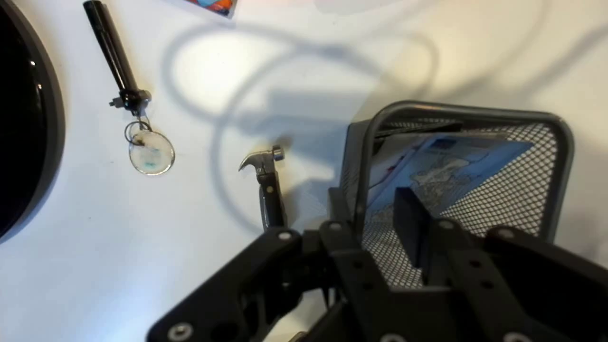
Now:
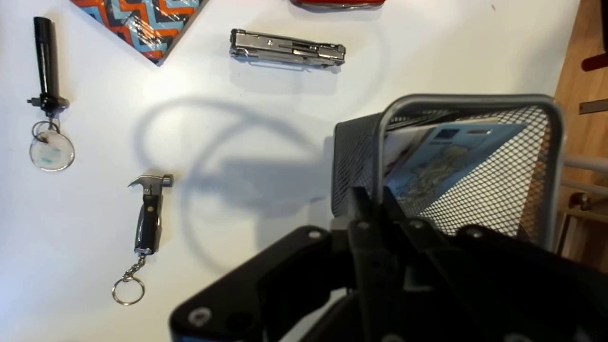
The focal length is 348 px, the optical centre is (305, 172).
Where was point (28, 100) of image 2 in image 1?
[110, 103]
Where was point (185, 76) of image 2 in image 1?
[263, 21]
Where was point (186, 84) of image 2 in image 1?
[267, 31]
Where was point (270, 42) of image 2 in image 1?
out of view
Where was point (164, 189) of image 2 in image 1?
[277, 163]
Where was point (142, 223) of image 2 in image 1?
[265, 208]
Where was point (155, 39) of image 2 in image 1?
out of view
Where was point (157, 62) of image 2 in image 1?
[228, 13]
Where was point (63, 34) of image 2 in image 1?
[119, 15]
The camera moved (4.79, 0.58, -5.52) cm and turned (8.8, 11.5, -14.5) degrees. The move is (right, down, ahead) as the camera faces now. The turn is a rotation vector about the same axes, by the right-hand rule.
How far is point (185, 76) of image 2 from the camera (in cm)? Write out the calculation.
In image 1: (263, 21)
Lens distortion: small
With the camera's turn undone = (263, 21) rotated by (-8.8, -11.5, 14.5) degrees = (227, 63)
Parallax in x = 227 - 185 = 42 px
Pixels from centre = 227 - 305 = -78 px
Depth = (focal length * move right - pixels from centre * move ahead) / parallax = (348 * 4.79 - (-78) * (-5.52)) / 42 = (1666.92 - 430.56) / 42 = 1236.36 / 42 = 29.4 cm
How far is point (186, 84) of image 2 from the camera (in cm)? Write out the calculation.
In image 1: (267, 31)
Lens distortion: small
With the camera's turn undone = (267, 31) rotated by (-8.8, -11.5, 14.5) degrees = (228, 73)
Parallax in x = 228 - 186 = 42 px
Pixels from centre = 228 - 305 = -77 px
Depth = (focal length * move right - pixels from centre * move ahead) / parallax = (348 * 4.79 - (-77) * (-5.52)) / 42 = (1666.92 - 425.04) / 42 = 1241.88 / 42 = 29.6 cm
